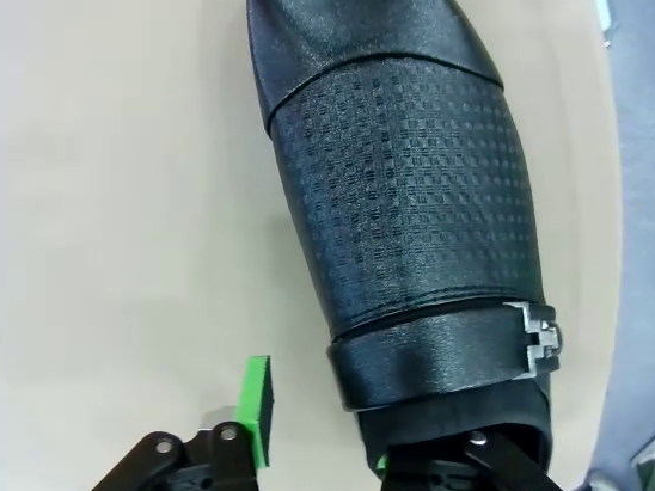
### Please tell me the depth of the spot at pixel (5, 252) as seen from the camera.
1) 21 centimetres
2) 13 centimetres
1

### Please tell me the depth of the spot at pixel (55, 151) as seen from the camera.
1) 6 centimetres
2) 18 centimetres
3) 10 centimetres
2

### Please tell me the depth of the spot at pixel (250, 204) as seen from the camera.
1) 3 centimetres
2) 19 centimetres
3) 10 centimetres
4) 5 centimetres
2

### Please tell me the depth of the spot at pixel (313, 123) as seen from the camera.
1) 25 centimetres
2) 13 centimetres
2

### Please tell me the depth of the spot at pixel (25, 450) as seen from the camera.
1) 58 centimetres
2) 29 centimetres
2

